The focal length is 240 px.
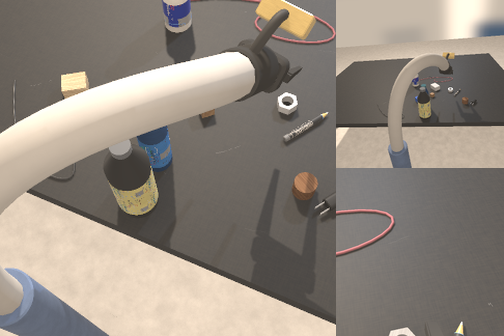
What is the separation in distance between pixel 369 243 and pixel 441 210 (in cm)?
12.5

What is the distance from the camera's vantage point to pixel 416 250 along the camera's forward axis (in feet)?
1.106

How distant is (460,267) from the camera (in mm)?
326

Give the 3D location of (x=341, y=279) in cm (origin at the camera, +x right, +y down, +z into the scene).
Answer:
(-10.1, 3.6, 30.5)

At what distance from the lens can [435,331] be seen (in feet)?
0.408

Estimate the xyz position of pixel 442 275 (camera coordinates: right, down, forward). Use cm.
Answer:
(2.9, 3.1, 31.7)

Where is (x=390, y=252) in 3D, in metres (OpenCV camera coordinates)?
(-0.041, 0.001, 0.332)

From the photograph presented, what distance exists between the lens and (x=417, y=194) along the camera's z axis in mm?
400

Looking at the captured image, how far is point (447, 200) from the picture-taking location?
395mm

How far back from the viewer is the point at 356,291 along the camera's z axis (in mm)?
296

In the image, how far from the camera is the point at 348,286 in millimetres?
299

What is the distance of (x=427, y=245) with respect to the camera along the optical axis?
1.124 feet

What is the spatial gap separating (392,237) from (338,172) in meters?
0.179

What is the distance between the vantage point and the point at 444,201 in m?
0.393
